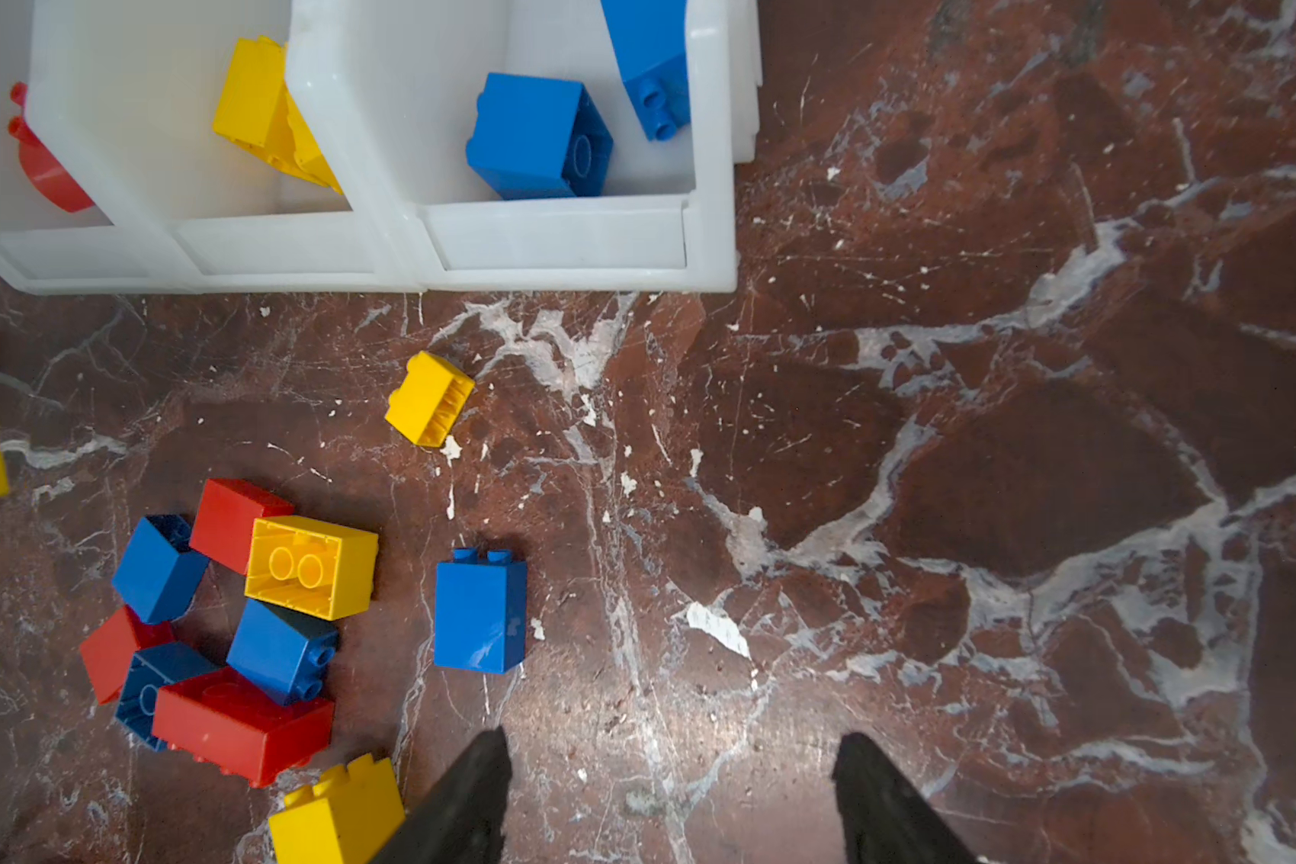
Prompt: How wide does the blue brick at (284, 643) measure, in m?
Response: About 0.044 metres, judging by the image.

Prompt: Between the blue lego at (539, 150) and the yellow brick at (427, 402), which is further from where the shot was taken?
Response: The yellow brick is further.

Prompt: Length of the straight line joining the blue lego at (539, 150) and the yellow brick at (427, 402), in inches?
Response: ~3.9 inches

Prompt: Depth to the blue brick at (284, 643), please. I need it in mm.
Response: That's 227 millimetres.

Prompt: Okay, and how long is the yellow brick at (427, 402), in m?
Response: It comes to about 0.034 metres.

